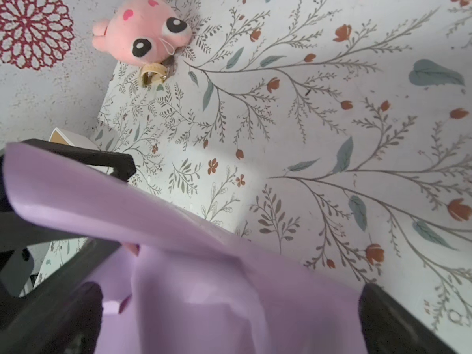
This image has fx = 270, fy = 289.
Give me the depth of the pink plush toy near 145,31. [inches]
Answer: 14.5 inches from the camera.
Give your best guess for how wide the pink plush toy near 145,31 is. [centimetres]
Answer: I'd say 10.9 centimetres.
